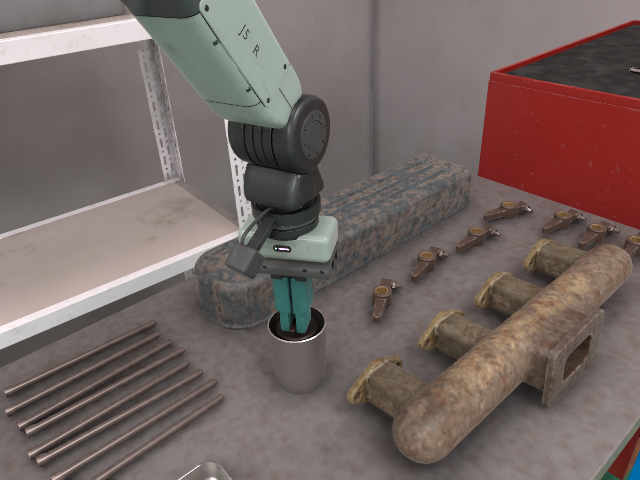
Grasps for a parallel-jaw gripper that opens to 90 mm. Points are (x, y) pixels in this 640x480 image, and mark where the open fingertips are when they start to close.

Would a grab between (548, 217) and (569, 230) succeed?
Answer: Yes

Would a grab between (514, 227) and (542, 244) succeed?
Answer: No

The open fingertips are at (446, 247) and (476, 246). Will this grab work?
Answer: No

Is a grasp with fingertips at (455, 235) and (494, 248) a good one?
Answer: Yes

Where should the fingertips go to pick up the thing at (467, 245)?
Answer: [[455, 242], [489, 242]]

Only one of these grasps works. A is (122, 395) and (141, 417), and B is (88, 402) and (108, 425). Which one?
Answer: A

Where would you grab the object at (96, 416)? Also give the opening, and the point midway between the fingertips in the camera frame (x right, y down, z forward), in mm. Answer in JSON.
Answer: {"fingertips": [[114, 399], [132, 423]], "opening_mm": 50, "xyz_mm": [-228, 198, 636]}

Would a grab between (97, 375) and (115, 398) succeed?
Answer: Yes

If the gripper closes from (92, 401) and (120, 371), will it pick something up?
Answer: No

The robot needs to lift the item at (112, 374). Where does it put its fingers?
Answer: [[98, 375], [115, 398]]

